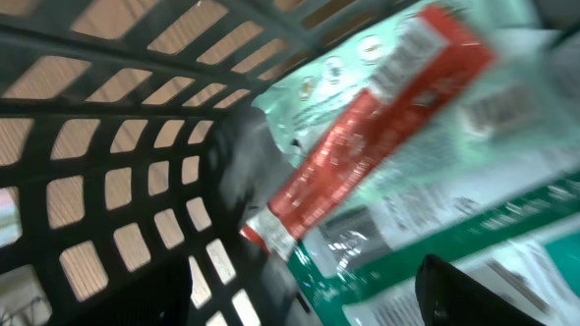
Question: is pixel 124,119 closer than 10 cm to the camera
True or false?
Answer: False.

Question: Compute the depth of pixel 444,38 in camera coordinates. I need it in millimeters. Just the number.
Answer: 116

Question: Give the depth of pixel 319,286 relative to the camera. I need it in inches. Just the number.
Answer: 7.4

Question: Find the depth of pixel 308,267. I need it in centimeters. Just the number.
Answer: 19.0

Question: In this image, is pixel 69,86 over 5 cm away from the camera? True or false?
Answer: True.

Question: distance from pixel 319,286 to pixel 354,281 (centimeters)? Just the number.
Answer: 2.2

